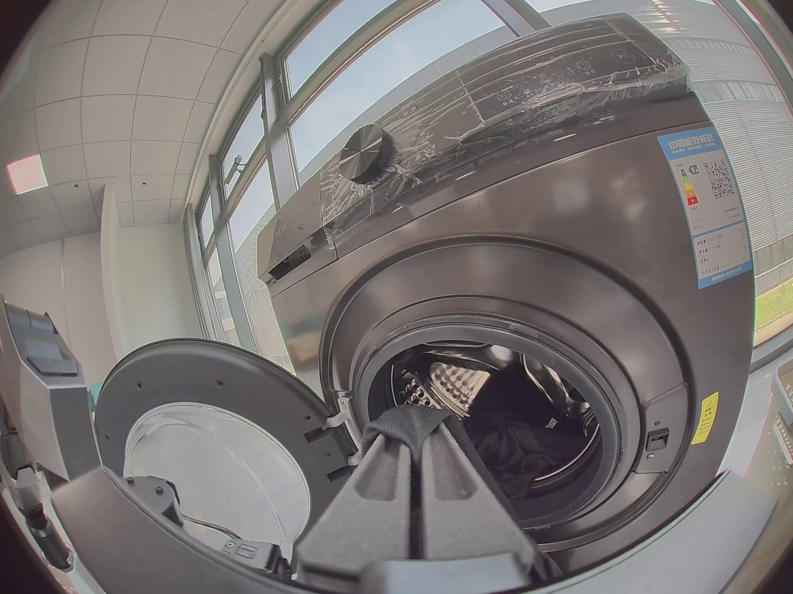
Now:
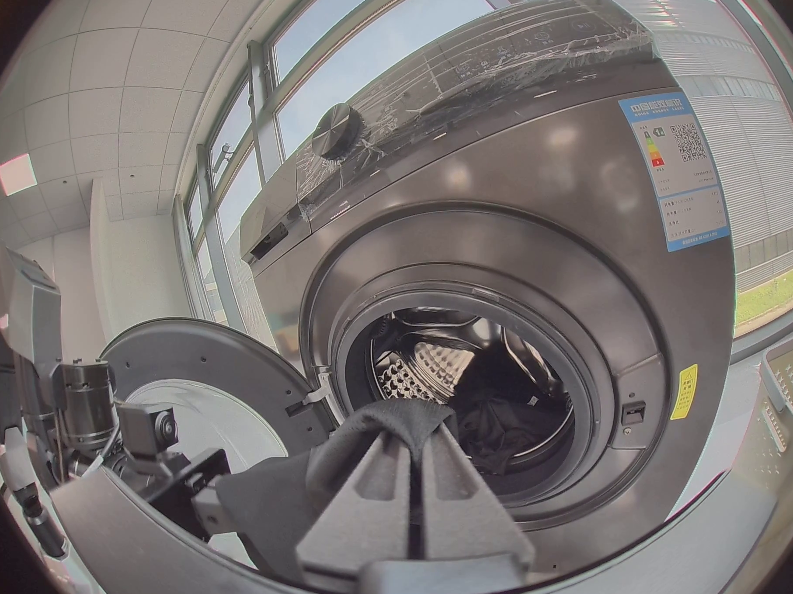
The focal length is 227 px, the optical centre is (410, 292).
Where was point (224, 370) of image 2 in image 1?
[241, 395]
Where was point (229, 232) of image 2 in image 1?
[239, 241]
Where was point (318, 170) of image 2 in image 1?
[345, 194]
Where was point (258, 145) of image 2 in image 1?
[270, 158]
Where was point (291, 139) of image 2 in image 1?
[303, 153]
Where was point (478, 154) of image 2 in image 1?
[519, 187]
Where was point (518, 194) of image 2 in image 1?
[561, 231]
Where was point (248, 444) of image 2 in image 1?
[265, 469]
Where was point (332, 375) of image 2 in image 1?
[352, 401]
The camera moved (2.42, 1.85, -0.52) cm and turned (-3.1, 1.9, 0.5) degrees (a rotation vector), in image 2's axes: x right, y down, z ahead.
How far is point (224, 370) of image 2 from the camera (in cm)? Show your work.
Same point in image 1: (241, 395)
Lens distortion: too large to triangulate
Depth by eye ≈ 24.8 cm
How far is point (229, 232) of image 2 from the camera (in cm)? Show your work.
Same point in image 1: (239, 241)
Lens distortion: too large to triangulate
Depth by eye ≈ 187.5 cm
